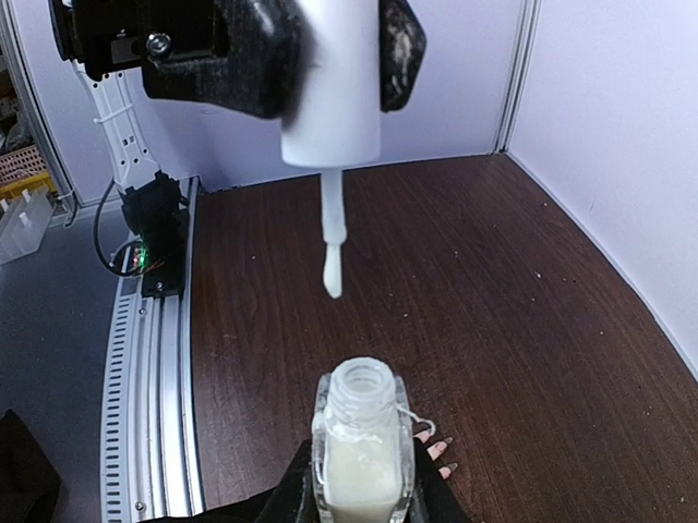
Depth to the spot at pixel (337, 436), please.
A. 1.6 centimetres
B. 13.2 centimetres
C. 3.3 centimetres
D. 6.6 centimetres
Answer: D
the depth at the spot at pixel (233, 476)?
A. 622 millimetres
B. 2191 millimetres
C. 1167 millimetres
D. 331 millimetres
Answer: D
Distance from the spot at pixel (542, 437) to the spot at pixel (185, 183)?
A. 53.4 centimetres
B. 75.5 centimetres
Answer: B
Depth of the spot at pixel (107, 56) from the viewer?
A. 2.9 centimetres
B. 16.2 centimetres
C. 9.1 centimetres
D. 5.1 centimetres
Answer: C
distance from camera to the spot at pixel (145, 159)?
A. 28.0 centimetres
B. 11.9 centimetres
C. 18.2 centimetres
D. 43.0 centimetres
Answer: D
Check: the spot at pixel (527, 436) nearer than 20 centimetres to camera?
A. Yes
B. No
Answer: B
